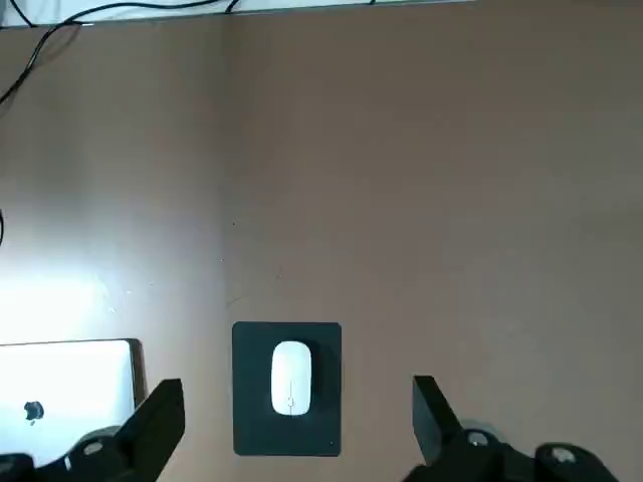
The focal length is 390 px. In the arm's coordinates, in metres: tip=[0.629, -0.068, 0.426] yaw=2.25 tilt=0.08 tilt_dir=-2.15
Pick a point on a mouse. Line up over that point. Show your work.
Mouse: at (289, 377)
Spot straight below the gripper: (325, 269)
Offset right in the picture ≈ -0.053 m
Offset up in the picture ≈ -0.154 m
Picture right, in the arm's axes = (cos(yaw), sin(yaw)) = (cos(2.25), sin(2.25)) = (-0.628, 0.778)
Picture up, in the arm's axes = (-sin(yaw), cos(yaw)) = (-0.778, -0.628)
Move = offset right * picture right + offset up * picture up = -0.053 * (-0.628, 0.778) + (-0.154) * (-0.778, -0.628) = (0.153, 0.055) m
Goal = tip + move = (0.629, -0.068) + (0.153, 0.055) = (0.782, -0.013) m
Length of the move = sqrt(0.153^2 + 0.055^2) = 0.163 m
Already lined up (within 0.02 m)? 0.163 >= 0.02, so no
